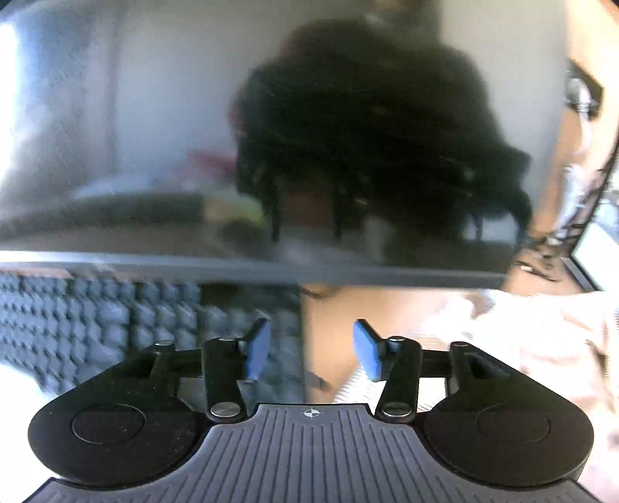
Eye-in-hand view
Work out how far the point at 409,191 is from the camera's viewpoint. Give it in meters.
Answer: Somewhere near 0.173 meters.
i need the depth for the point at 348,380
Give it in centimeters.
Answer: Somewhere near 23.2 centimeters.
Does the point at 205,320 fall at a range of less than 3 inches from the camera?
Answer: No.
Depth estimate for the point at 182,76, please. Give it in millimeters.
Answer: Estimated at 121 millimeters.
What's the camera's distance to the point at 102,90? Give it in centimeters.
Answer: Maybe 11.2 centimeters.
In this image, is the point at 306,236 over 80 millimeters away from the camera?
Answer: Yes.
